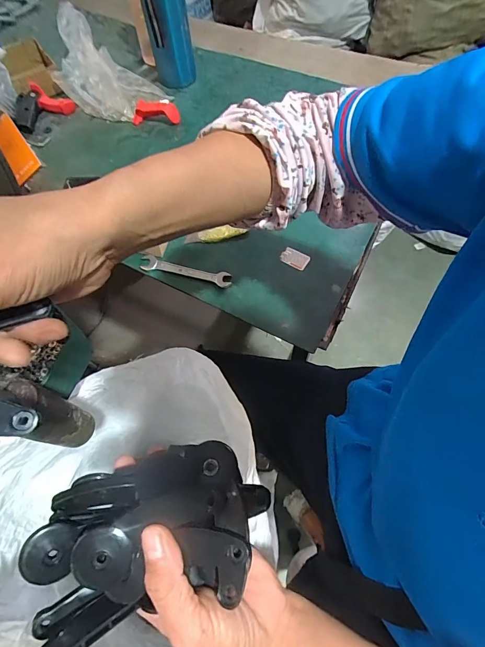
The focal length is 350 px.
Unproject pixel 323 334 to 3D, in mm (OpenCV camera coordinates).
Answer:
(112, 15, 489)

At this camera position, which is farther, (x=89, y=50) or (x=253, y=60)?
(x=253, y=60)

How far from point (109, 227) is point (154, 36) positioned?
60.8 cm

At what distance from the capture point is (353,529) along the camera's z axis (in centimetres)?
38.0

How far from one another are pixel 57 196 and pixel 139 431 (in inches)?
18.54

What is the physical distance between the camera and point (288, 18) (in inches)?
50.98

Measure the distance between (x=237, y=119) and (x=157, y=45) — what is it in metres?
0.533

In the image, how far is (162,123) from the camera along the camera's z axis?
25.55 inches

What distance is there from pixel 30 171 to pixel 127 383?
386 mm

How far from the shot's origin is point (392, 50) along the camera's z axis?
1.485 m

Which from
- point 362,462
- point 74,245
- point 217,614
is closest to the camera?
point 74,245

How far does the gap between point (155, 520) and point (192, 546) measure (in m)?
0.028

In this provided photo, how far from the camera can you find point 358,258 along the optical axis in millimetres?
550

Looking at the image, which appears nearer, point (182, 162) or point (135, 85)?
point (182, 162)

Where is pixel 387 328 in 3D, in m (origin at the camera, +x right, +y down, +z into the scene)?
(0.580, 0.022, 1.413)

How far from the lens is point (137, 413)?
547mm

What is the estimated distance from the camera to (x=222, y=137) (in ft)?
0.770

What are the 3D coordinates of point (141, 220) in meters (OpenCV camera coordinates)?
(-0.058, -0.059, 0.203)

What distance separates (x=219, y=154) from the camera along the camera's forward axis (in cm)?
23.0

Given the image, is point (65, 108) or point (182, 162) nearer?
point (182, 162)

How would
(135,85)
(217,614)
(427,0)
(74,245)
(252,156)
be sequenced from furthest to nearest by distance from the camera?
(427,0)
(135,85)
(252,156)
(217,614)
(74,245)

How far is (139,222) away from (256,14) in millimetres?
1496

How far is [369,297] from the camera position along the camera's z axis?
1.401 m
